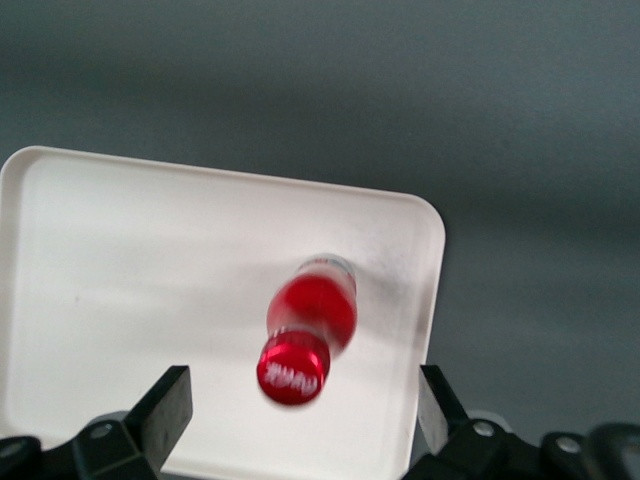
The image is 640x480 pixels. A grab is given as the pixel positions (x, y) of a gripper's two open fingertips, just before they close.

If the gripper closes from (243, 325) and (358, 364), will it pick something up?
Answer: Yes

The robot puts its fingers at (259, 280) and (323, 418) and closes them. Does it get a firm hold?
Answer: Yes

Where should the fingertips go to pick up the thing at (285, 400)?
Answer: [[247, 330], [352, 365]]

